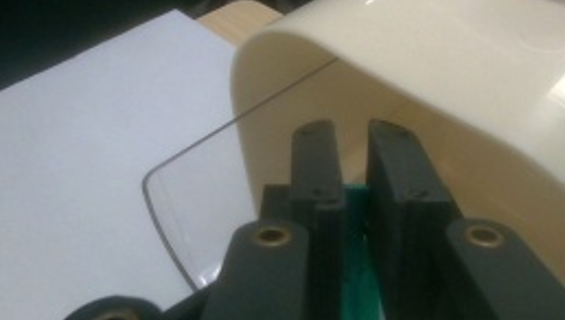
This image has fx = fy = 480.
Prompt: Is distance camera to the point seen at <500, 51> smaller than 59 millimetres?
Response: No

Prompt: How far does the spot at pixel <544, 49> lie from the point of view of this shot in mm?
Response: About 98 millimetres

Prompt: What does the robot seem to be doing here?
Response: Reaching inside a curved container

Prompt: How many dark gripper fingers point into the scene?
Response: There are two dark gripper fingers.

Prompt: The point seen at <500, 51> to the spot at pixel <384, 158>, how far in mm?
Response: About 38 millimetres

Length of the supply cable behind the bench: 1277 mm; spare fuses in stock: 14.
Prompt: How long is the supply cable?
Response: 1277 mm

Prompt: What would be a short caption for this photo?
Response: Gripper reaching into a cream container

